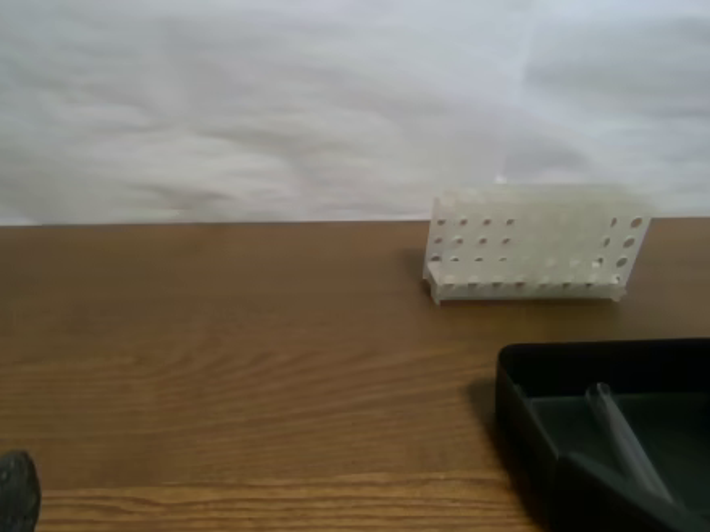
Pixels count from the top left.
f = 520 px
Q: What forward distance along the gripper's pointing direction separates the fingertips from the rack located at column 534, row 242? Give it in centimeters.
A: Still 36.4 centimeters.
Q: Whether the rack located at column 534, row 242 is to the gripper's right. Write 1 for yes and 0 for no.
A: 1
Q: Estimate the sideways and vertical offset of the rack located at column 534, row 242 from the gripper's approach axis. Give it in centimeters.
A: The sideways and vertical offset from the gripper's axis to the rack located at column 534, row 242 is 20.5 centimeters to the right and 9.0 centimeters down.
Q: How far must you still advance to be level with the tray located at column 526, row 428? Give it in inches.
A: About 6.8 inches along the axis.
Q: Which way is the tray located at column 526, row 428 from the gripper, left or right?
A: It's right for the tray located at column 526, row 428.
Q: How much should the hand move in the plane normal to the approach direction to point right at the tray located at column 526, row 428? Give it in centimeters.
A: You'd move 13.5 centimeters to the right and 13.4 centimeters down.
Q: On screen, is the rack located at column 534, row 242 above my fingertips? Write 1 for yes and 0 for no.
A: 1.
